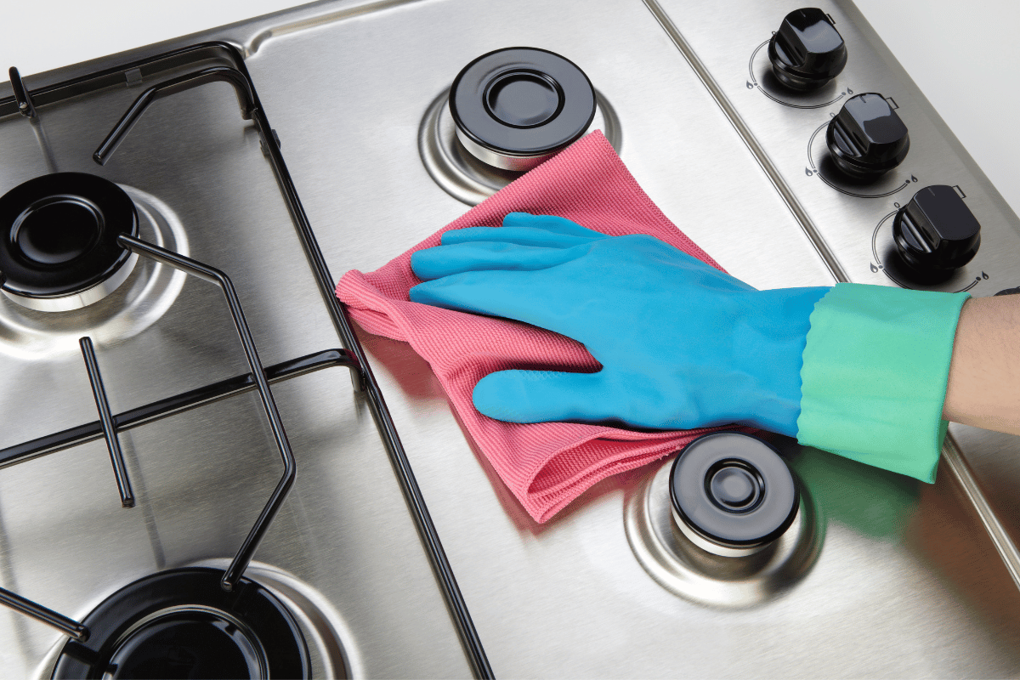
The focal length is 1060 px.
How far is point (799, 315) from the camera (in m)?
0.541
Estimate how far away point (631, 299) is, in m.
0.544
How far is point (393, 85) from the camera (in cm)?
63.0
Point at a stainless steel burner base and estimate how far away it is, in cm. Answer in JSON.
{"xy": [469, 167], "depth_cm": 60.4}
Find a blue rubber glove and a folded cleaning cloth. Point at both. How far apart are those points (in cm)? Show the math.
Blue rubber glove: at (624, 326), depth ≈ 53.8 cm
Folded cleaning cloth: at (524, 344), depth ≈ 53.2 cm
Gap across the image ≈ 5.2 cm
Depth gap = 53.8 − 53.2 = 0.6 cm
Total distance = √(gap across the image² + depth gap²) = √(5.2² + 0.6²) = 5.2 cm
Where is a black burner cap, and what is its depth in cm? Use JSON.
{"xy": [522, 101], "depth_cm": 60.4}
